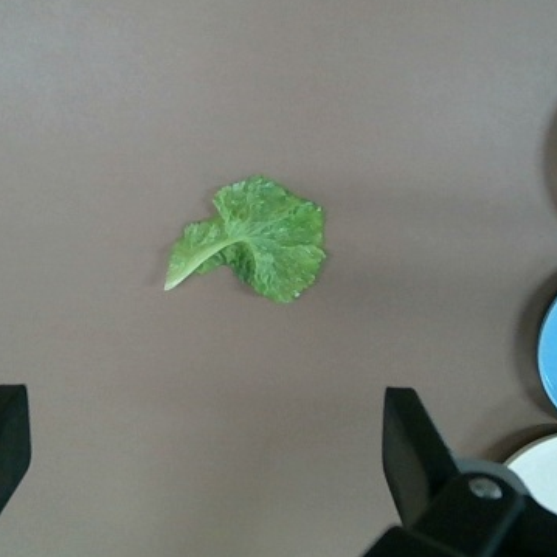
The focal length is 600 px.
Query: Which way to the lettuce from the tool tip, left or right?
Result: right
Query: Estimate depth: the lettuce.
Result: 606 mm
